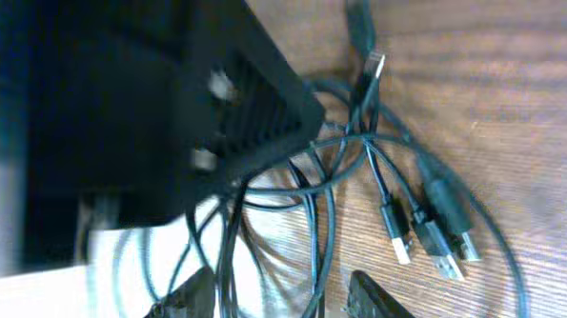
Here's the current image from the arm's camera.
- gap fingertips the plug near x=430, y=233 (centimeters): 8.2
